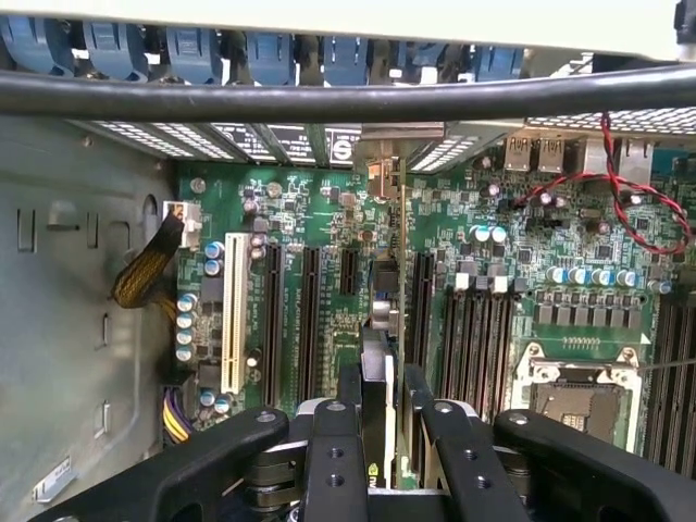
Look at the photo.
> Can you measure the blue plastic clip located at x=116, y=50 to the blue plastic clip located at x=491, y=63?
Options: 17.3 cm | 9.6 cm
9.6 cm
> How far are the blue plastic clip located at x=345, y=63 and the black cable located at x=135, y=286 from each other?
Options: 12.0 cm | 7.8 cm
12.0 cm
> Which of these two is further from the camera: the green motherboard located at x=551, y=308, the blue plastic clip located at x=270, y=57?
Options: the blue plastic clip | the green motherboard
the green motherboard
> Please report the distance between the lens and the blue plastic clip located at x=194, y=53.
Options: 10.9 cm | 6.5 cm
10.9 cm
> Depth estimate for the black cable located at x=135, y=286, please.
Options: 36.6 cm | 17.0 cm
17.0 cm
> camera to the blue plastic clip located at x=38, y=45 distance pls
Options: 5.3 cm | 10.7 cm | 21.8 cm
10.7 cm
